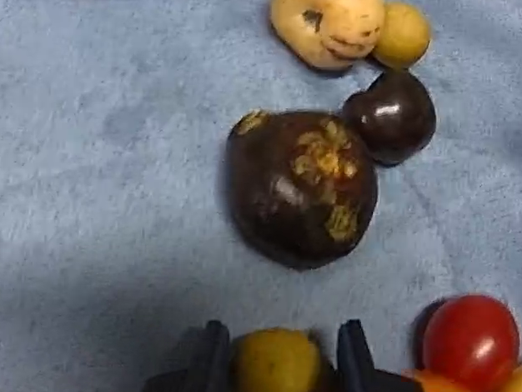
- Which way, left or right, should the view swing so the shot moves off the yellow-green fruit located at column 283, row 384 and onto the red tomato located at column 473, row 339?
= right
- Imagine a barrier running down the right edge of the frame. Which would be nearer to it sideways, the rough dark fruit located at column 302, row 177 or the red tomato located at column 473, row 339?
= the red tomato
